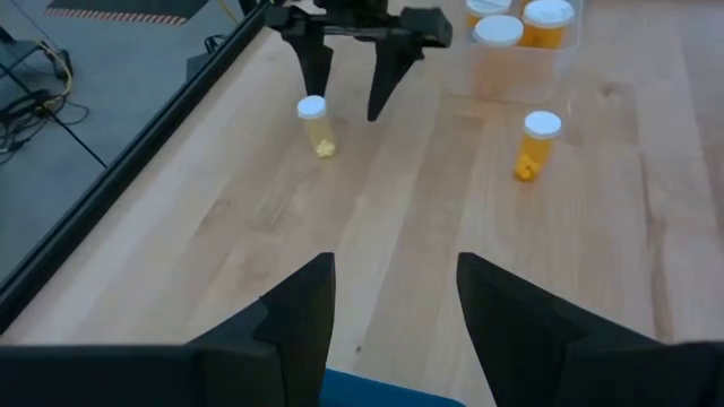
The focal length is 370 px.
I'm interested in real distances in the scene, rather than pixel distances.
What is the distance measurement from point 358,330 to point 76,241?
0.962ft

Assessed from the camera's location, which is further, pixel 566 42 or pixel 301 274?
pixel 566 42

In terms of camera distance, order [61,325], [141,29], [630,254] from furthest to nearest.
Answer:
1. [141,29]
2. [61,325]
3. [630,254]

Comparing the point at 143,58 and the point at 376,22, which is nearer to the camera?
the point at 376,22

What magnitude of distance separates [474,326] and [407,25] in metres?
0.271

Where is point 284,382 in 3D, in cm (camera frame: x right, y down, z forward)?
(-1.4, 3.0, 6.2)

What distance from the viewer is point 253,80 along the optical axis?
47.1 cm

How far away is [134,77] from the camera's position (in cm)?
215.4

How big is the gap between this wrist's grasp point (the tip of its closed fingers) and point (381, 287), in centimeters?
18.3

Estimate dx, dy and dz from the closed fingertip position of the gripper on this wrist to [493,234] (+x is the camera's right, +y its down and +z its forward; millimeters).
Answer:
(95, 3, 190)

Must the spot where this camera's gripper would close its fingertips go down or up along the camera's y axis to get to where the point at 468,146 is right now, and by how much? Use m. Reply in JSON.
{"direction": "up", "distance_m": 0.079}

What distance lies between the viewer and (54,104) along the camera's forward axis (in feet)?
6.936

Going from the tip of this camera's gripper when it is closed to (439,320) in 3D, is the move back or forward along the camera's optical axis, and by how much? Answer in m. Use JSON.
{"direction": "forward", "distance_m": 0.157}

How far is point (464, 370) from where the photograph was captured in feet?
0.803

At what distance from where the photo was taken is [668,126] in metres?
0.336

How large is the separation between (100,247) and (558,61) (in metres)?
0.465

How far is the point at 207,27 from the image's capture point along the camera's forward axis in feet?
7.761

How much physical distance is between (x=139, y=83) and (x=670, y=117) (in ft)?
8.073

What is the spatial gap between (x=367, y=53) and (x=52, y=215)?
72.34 inches

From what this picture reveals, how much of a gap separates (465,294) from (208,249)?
28.7 centimetres

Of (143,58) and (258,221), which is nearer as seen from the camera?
(258,221)

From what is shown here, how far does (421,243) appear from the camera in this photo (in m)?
0.304

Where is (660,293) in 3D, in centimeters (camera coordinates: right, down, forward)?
(20.8, 6.0, 25.5)

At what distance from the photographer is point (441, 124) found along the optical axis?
1.248 ft

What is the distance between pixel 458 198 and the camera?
325mm

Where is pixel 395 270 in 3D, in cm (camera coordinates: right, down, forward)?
(2.4, 5.0, 29.4)

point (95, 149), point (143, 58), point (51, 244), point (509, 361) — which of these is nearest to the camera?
point (509, 361)
